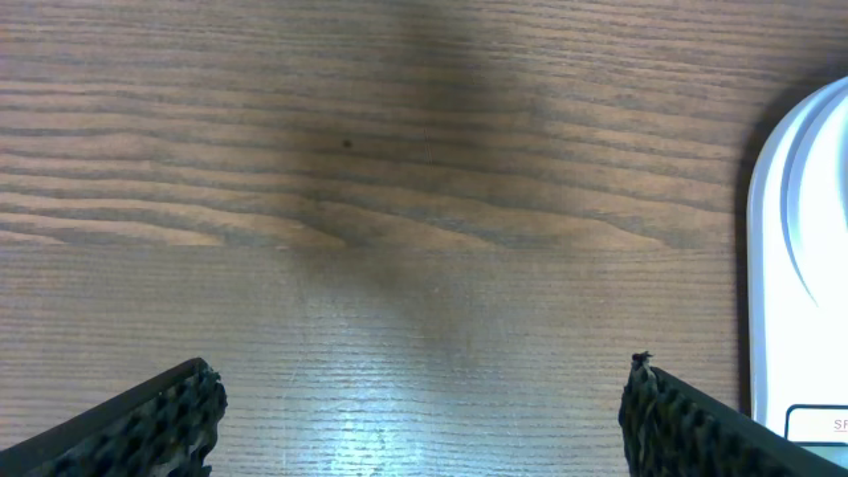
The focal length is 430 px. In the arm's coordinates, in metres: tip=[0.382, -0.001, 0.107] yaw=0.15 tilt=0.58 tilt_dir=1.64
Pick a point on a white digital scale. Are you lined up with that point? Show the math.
White digital scale: pixel (799, 183)
Spot straight below the gripper: (412, 336)
Gap right in the picture: about 0.175 m
Gap up in the picture: about 0.071 m
Picture right, in the arm's axes = (cos(yaw), sin(yaw)) = (cos(0.15), sin(0.15)) = (0.989, 0.149)
Picture up, in the arm's axes = (-sin(yaw), cos(yaw)) = (-0.149, 0.989)
Move = gap right * picture right + gap up * picture up = 0.175 * (0.989, 0.149) + 0.071 * (-0.149, 0.989) = (0.162, 0.096) m
Goal = tip + move = (0.382, -0.001) + (0.162, 0.096) = (0.544, 0.095) m
Distance to move = sqrt(0.162^2 + 0.096^2) = 0.188 m
Lined up (within 0.02 m)? 0.188 >= 0.02, so no
